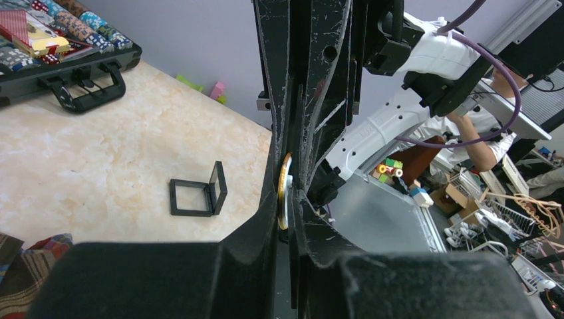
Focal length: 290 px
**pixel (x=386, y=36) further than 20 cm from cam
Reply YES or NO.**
YES.

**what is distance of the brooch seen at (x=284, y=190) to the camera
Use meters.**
Estimated at 0.151 m.

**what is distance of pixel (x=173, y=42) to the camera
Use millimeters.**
737 mm or so.

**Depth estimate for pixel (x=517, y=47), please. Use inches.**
About 29.9 in from the camera.

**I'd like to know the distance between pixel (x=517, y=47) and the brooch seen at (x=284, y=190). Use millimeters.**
It comes to 921 mm.

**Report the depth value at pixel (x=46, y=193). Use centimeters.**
That's 38.5 cm.

